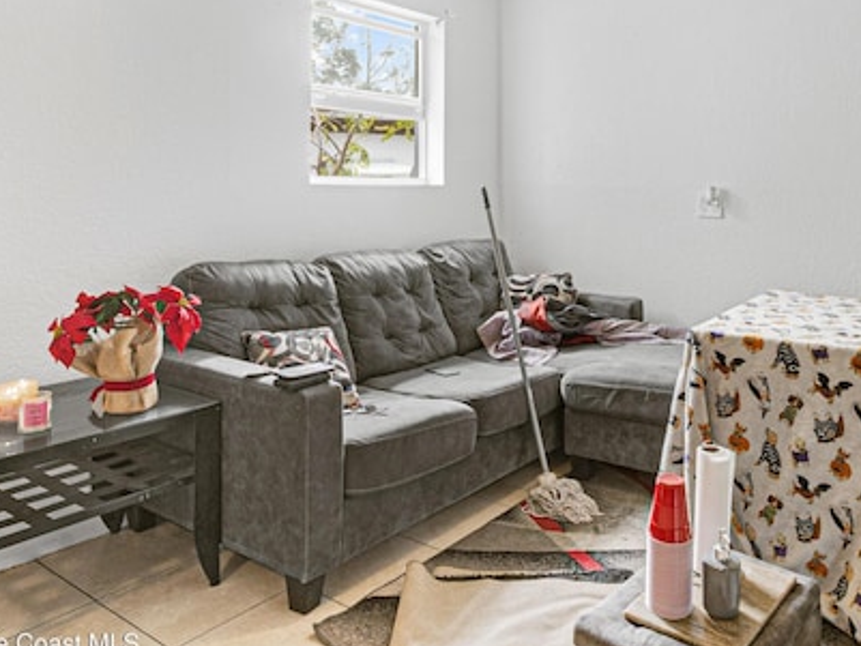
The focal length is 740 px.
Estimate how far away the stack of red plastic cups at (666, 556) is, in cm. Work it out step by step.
Edges: (669, 472), (669, 621)
Real size: about 26.5 cm
Apparent size = 621 - 472 = 149 px
Depth = focal length * real size / apparent size = 740 * 26.5 / 149 = 131.6 cm
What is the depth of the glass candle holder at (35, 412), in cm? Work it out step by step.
Edges: (38, 391), (38, 433)
Real size: about 10.7 cm
Apparent size = 433 - 391 = 42 px
Depth = focal length * real size / apparent size = 740 * 10.7 / 42 = 188.5 cm
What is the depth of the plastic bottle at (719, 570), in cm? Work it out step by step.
Edges: (721, 531), (721, 621)
Real size: about 15.8 cm
Apparent size = 621 - 531 = 90 px
Depth = focal length * real size / apparent size = 740 * 15.8 / 90 = 129.9 cm
